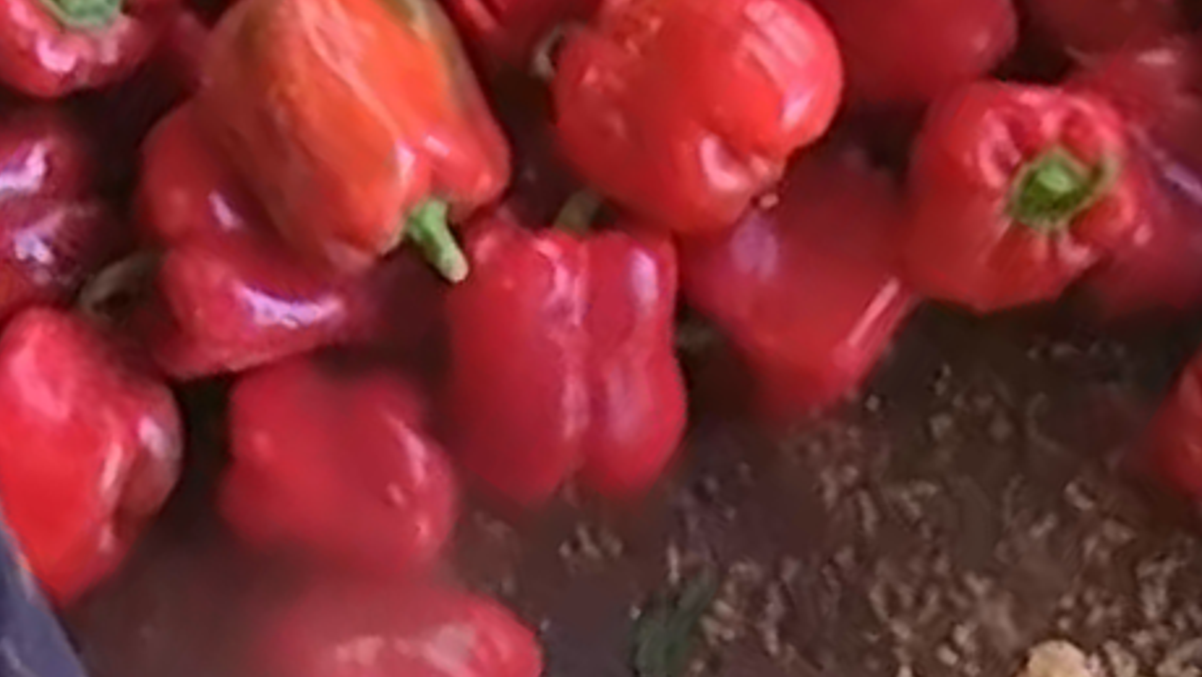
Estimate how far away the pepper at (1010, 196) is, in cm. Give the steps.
Opposite edges: (904, 195), (1147, 195)
Actual size ≈ 8.7 cm
Size in pixels = 1147 − 904 = 243 px
Focal length ≈ 1960 px
Distance = focal length × actual size / size in pixels = 1960 × 8.7 / 243 = 70.2 cm
